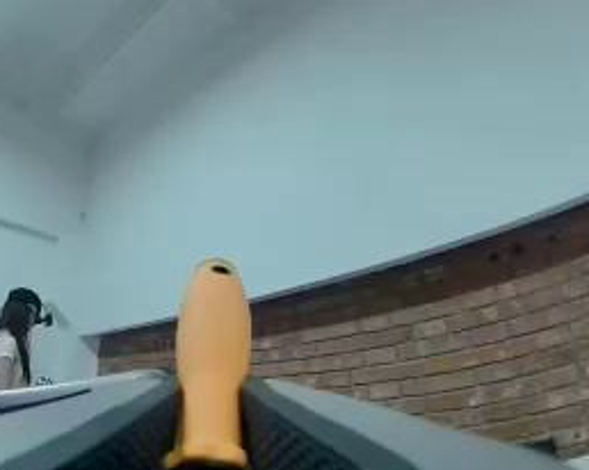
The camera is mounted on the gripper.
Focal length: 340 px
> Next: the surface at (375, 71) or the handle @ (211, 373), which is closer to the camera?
the handle @ (211, 373)
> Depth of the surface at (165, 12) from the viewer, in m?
about 1.828 metres
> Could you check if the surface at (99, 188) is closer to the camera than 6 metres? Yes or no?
yes
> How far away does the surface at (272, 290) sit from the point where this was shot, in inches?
about 53.7 inches
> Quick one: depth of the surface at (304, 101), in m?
about 1.550 metres
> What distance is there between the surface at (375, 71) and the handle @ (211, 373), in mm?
about 1526 millimetres
